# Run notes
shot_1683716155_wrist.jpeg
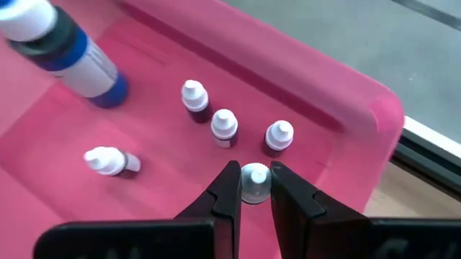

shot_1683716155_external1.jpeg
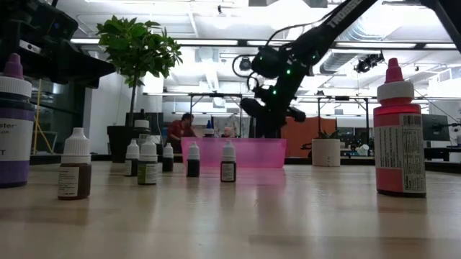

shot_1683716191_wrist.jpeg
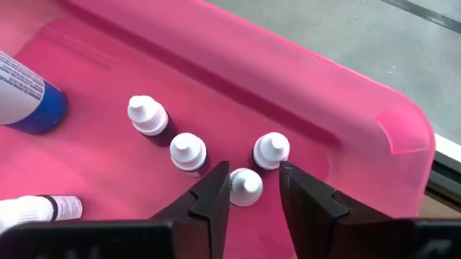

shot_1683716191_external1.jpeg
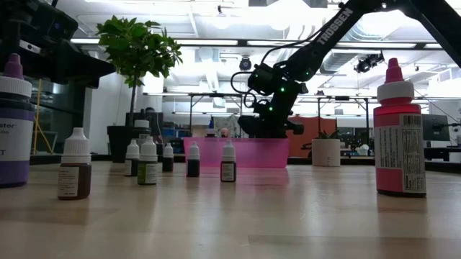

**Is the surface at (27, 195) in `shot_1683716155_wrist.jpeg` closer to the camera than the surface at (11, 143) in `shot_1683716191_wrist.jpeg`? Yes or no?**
no

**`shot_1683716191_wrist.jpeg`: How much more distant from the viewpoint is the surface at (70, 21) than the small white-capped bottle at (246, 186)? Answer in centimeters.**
7.2 cm

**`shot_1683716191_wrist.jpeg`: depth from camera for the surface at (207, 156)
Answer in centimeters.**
13.3 cm

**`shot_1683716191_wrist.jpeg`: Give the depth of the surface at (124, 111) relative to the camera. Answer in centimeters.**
15.6 cm

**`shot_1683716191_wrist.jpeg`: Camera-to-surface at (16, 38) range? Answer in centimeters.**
17.1 cm

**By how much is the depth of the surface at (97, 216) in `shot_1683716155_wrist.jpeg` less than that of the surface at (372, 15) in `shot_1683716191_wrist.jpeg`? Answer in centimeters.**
104.2 cm

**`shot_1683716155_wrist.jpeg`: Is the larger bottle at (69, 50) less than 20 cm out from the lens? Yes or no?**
yes

